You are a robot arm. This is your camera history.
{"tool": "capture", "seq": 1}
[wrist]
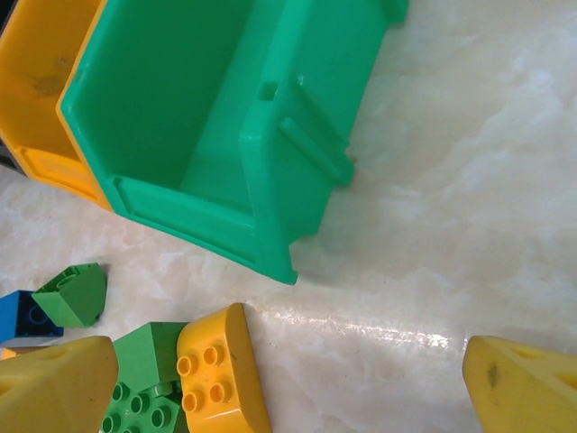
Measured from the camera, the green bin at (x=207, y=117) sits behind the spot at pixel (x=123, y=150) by 1.6 inches.
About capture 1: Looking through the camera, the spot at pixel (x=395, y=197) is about 6.4 inches away.
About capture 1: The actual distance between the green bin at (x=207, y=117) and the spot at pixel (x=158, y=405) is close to 6.5 inches.
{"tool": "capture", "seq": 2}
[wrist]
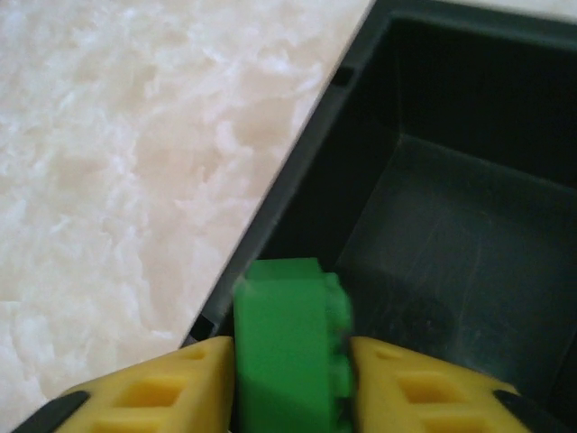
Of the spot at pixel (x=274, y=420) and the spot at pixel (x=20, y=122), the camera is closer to the spot at pixel (x=274, y=420).
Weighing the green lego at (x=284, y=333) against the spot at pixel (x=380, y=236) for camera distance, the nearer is the green lego at (x=284, y=333).
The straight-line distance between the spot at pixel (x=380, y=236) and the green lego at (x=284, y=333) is 4.2 inches.
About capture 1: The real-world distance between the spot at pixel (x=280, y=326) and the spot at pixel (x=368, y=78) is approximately 5.2 inches.
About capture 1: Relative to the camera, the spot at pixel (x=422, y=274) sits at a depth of 5.8 inches.
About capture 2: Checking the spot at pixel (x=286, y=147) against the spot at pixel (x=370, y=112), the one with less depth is the spot at pixel (x=370, y=112).
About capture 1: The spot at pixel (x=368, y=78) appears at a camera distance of 7.1 inches.
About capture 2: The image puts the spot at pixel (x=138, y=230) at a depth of 8.8 inches.
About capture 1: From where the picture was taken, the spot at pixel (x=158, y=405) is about 6.8 inches away.
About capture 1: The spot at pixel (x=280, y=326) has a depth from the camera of 6.8 inches.
